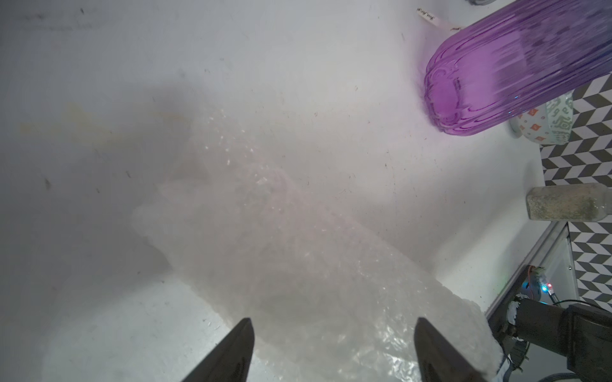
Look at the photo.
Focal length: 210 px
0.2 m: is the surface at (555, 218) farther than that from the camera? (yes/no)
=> yes
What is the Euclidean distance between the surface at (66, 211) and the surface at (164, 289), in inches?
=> 2.6 in
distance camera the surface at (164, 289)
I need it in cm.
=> 14.0 cm
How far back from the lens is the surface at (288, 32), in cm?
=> 18.0 cm
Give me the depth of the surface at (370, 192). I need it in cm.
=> 22.6 cm
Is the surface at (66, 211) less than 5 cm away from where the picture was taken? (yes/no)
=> no
